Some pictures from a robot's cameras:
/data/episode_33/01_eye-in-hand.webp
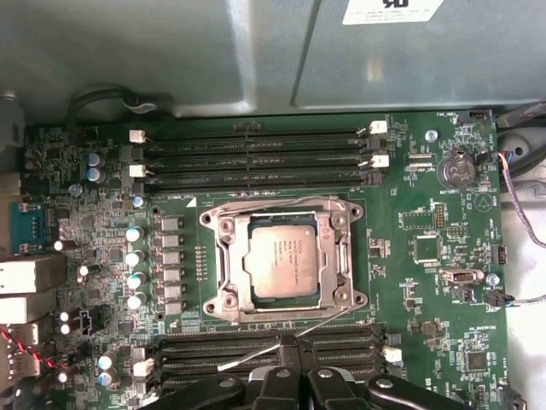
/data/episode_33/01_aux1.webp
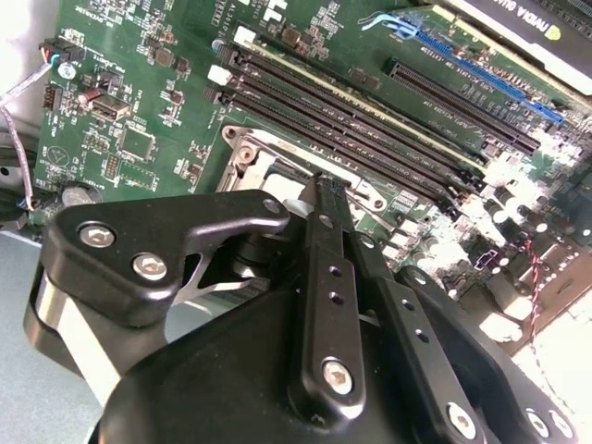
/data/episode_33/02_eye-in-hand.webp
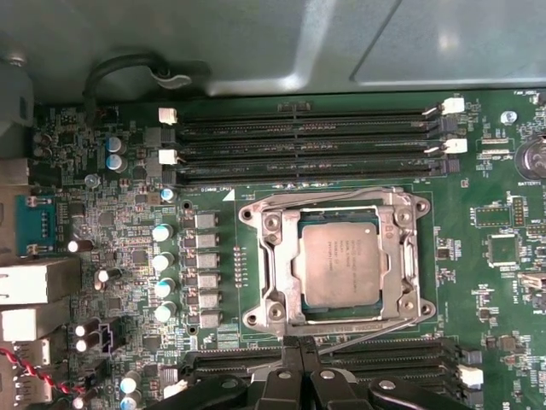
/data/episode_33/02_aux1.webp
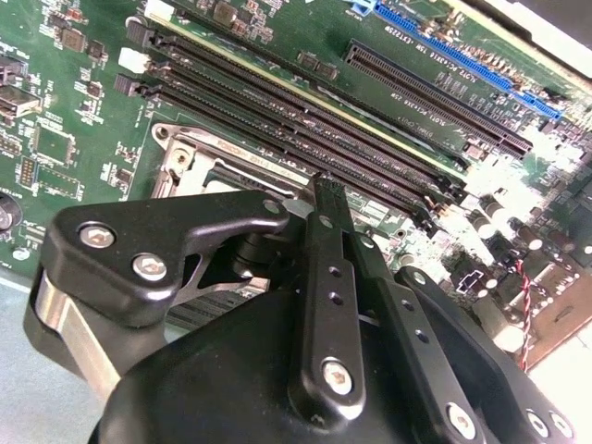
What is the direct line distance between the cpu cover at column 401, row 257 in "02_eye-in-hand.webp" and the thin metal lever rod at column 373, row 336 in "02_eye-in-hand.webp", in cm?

4.5cm

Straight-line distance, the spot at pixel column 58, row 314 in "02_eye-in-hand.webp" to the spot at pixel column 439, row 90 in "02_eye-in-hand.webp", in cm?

Approximately 23.4cm.

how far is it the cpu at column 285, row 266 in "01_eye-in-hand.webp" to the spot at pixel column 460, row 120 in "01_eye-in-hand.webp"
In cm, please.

roughly 14.7cm

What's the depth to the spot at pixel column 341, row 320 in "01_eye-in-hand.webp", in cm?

Roughly 21.5cm from the viewpoint.

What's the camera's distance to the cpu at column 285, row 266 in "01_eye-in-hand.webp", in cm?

20.6cm or so.

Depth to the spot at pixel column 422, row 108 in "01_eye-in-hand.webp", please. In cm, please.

Its depth is about 21.6cm.

